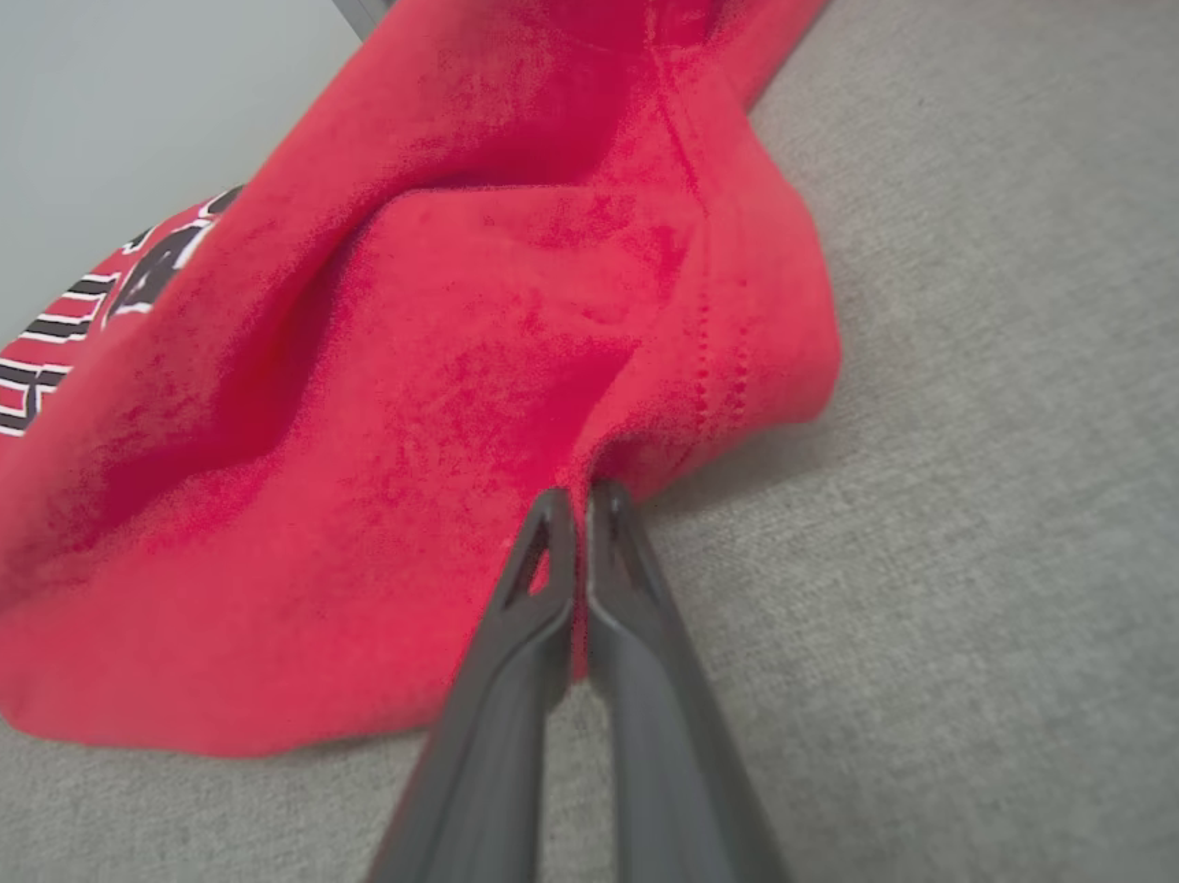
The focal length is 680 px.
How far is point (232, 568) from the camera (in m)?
0.134
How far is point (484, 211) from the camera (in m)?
0.126
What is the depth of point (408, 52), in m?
0.127
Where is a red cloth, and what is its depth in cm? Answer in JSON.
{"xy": [495, 305], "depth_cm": 11.5}
